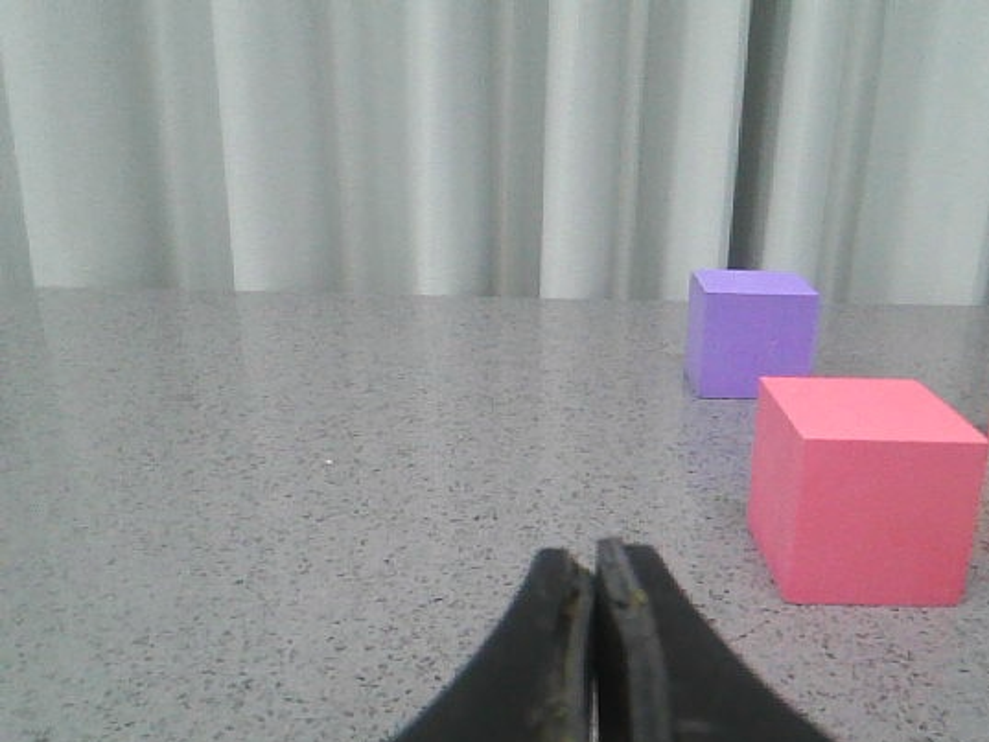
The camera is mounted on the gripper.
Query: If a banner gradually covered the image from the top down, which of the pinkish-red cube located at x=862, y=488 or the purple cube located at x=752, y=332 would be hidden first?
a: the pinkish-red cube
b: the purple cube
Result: b
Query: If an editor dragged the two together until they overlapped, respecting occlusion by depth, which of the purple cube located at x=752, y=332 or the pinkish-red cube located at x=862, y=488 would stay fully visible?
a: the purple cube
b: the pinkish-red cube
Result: b
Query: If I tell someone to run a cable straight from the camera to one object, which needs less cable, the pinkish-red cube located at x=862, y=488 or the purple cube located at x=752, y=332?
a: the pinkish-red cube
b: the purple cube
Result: a
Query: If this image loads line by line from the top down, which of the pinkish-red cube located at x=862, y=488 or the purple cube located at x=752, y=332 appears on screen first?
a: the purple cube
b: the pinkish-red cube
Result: a
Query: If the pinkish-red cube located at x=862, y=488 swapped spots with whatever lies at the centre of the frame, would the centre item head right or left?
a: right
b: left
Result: a
